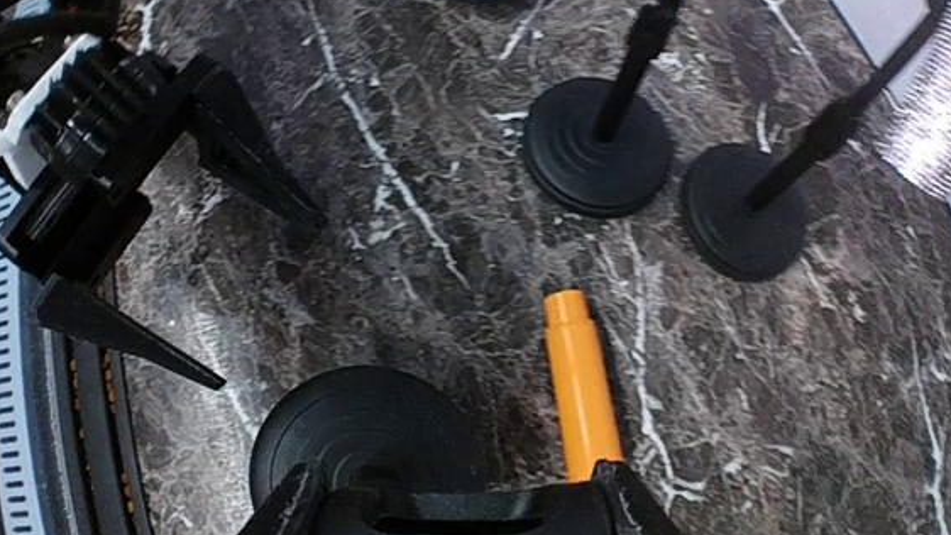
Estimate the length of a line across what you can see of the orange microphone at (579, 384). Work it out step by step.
Real span ≈ 3.1 cm
Edge pixels: (555, 389), (607, 380)
Apparent span = √((607 − 555)² + (389 − 380)²) = 53 px
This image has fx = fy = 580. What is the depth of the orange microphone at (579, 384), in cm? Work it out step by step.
Depth = focal length × real span / apparent span = 580 × 3.1 / 53 = 33.9 cm
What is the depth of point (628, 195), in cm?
38.8
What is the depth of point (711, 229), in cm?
38.0
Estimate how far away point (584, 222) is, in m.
0.396
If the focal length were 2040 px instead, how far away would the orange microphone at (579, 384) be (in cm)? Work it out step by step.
Depth = focal length × real span / apparent span = 2040 × 3.1 / 53 = 119.3 cm
